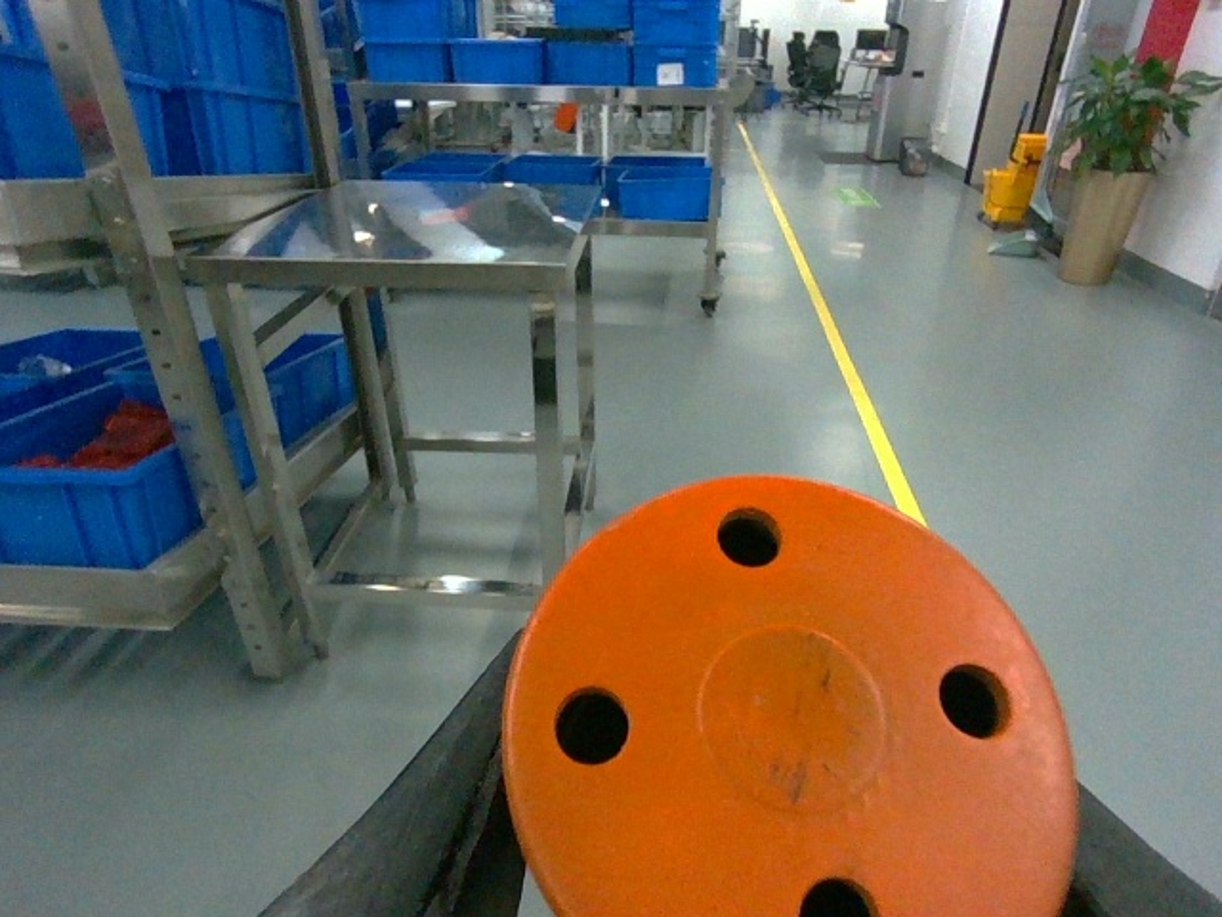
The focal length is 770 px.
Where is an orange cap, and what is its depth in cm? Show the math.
Pixel: (795, 719)
Endpoints: (505, 696), (1056, 696)
Size in pixels = 1056 - 505 = 551 px
Physical size ≈ 4.7 cm
Depth = focal length × physical size / size in pixels = 770 × 4.7 / 551 = 6.6 cm
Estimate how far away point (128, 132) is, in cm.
95.3
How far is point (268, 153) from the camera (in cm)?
146.5
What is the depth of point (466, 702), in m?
0.08
